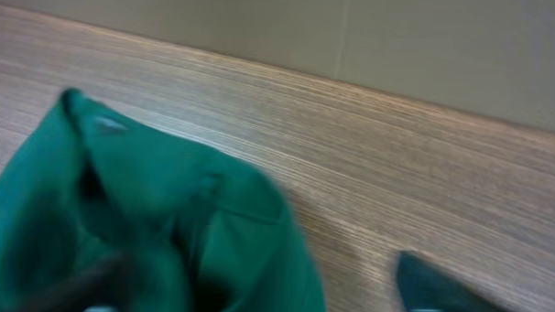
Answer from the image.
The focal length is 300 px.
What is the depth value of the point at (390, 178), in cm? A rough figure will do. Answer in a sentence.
Relative to the camera, the point at (390, 178) sits at a depth of 27 cm.
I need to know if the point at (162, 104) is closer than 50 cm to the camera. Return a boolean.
True
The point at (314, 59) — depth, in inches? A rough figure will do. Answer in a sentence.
From where the picture was taken, the point at (314, 59) is about 12 in away.
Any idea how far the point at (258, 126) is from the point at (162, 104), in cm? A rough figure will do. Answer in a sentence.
Measured in 3D, the distance from the point at (258, 126) to the point at (162, 104) is 12 cm.
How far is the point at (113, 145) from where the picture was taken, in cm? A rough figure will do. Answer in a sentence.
The z-distance from the camera to the point at (113, 145) is 30 cm.
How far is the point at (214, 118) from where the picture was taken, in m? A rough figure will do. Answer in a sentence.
Measured from the camera, the point at (214, 118) is 0.32 m away.
